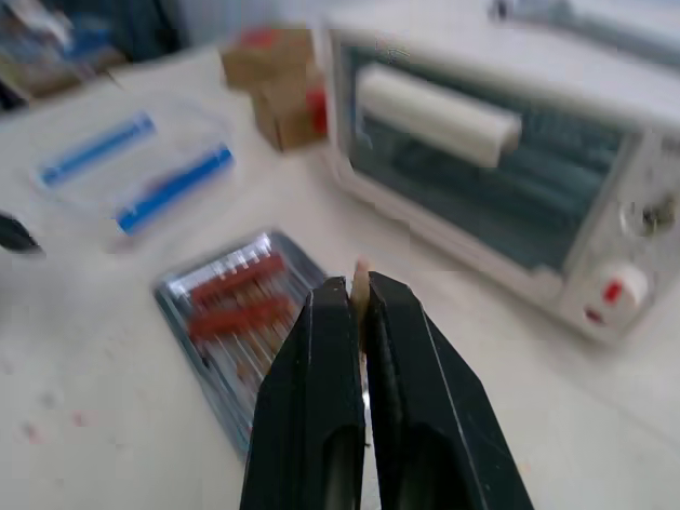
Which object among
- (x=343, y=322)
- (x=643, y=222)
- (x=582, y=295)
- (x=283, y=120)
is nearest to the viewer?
(x=343, y=322)

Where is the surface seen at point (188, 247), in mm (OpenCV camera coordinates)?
(-159, -7, 445)

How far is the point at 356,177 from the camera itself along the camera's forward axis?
452 millimetres

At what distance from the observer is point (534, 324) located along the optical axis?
14.46 inches

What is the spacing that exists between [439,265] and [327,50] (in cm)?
22.9

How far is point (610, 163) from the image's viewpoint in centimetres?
26.1

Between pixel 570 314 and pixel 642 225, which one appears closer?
pixel 642 225

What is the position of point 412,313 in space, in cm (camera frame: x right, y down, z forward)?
(1.3, 1.1, 7.7)

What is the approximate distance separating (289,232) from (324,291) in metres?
0.376

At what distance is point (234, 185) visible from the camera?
0.521 m

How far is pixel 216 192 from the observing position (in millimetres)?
511

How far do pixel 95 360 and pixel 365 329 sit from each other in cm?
35.2

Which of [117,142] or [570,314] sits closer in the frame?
[570,314]

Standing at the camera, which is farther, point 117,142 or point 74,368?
point 117,142

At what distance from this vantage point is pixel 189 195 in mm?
507

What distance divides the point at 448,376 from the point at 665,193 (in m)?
0.249

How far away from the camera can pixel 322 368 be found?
0.212 ft

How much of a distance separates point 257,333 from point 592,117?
11.35 inches

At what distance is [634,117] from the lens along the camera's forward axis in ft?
0.762

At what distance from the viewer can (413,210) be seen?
0.415m

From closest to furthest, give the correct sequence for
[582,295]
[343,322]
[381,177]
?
[343,322] < [582,295] < [381,177]

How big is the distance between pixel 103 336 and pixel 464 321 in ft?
1.047

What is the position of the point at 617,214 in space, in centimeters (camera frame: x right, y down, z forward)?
(17.8, -2.6, 27.2)
